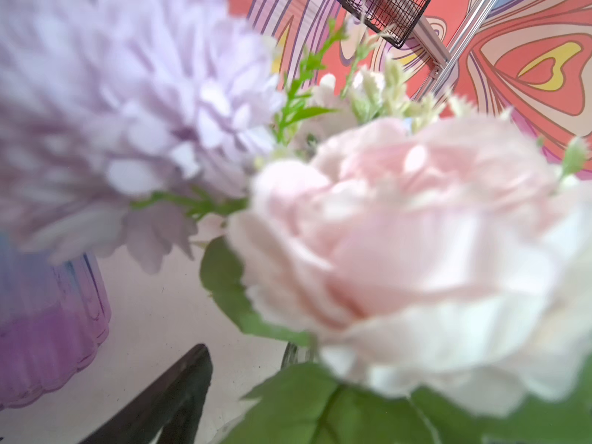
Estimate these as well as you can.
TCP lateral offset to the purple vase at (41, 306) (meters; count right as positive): -0.191
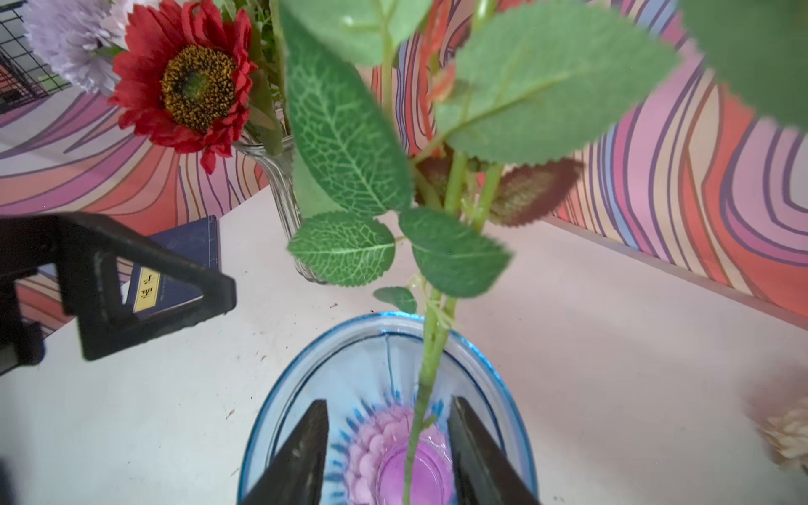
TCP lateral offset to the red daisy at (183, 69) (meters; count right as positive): -0.129
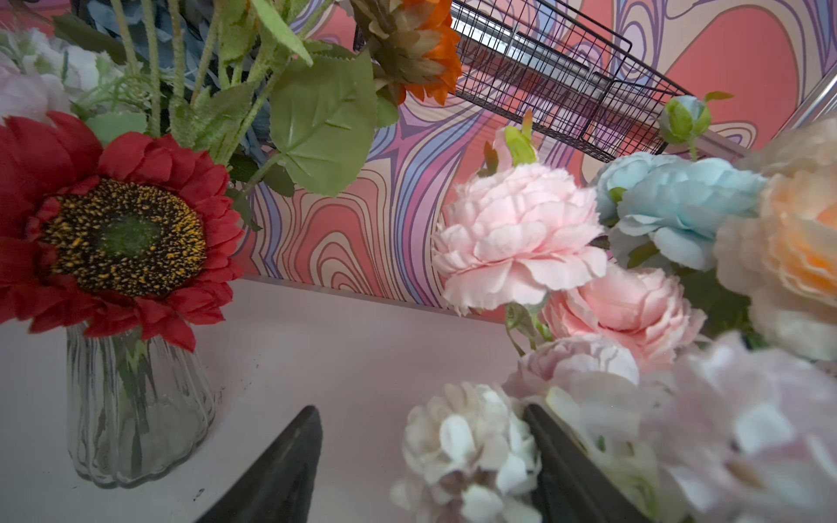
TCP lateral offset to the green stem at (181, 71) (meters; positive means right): -0.112
